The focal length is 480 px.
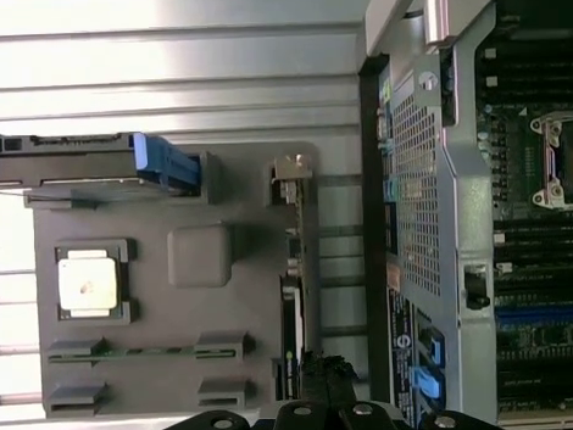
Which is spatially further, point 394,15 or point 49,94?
point 49,94

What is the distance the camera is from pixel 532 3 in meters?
0.284

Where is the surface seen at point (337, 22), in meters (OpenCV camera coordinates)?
(0.040, -0.150, 0.375)

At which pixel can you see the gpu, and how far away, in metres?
(295, 284), 0.305 metres

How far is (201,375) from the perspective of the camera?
37.1cm

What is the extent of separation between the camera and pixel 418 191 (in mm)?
269

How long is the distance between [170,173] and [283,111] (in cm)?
14.3

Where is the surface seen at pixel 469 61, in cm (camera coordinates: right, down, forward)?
(8.6, -7.2, 22.4)

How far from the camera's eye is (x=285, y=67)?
37.7 centimetres

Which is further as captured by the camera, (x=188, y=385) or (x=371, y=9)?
(x=188, y=385)

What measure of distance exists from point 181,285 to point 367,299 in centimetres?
17.4

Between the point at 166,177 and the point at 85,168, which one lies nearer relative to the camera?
the point at 85,168

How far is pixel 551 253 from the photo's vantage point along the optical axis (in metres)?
0.356

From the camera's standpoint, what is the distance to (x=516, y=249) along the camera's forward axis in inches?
13.94

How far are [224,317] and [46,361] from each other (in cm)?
13.1

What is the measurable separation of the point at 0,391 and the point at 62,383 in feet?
0.183

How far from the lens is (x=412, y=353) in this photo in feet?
1.180

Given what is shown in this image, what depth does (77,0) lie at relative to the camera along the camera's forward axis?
1.243ft
